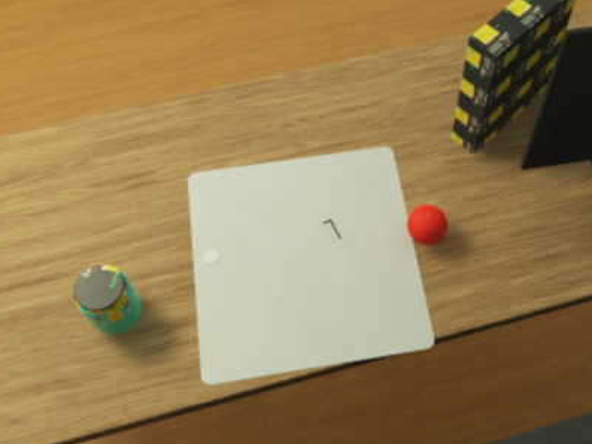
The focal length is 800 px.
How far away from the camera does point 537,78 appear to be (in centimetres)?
135.9

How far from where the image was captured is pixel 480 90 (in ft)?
4.044

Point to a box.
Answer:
(512, 58)

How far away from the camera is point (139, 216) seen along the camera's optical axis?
4.507ft

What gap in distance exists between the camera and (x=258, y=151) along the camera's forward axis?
1419mm

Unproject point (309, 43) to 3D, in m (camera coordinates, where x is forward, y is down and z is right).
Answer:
(2.426, -0.545, 0.040)

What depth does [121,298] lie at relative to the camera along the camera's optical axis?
1.208 m

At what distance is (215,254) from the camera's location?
132.8 centimetres

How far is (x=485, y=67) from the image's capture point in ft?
3.883

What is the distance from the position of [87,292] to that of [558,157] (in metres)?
0.751

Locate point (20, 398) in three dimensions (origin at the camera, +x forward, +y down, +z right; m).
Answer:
(1.243, 0.261, -0.407)

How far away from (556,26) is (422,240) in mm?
413

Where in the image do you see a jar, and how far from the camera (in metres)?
[108, 298], 1.201 metres

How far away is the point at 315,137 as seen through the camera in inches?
56.08
